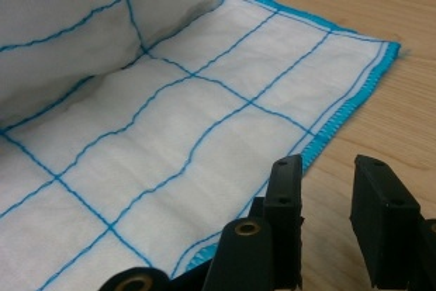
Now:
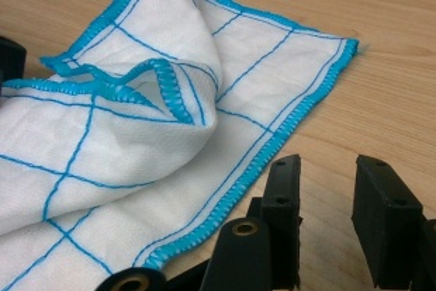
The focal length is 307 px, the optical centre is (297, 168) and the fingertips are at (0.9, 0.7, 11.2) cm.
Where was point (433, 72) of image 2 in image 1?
out of view
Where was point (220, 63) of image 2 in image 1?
[258, 62]
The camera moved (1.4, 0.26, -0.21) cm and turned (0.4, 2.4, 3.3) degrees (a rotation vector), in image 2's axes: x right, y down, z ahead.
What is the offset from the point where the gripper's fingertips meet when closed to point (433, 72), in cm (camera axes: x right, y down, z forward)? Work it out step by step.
Match in image 1: out of view, so can't triangulate
Depth by eye: about 18.4 cm
Right of the camera = (x - centre x) * depth / focal length = (433 - 297) * 18.4 / 307 = 8.2 cm
Down from the camera = (y - centre y) * depth / focal length = (72 - 168) * 18.4 / 307 = -5.8 cm
Offset = (right, down, depth) - fingertips = (8.2, -5.8, 18.4) - (0.9, 0.7, 11.2) = (7.3, -6.5, 7.2) cm
Would the fingertips close on that exact spot? no
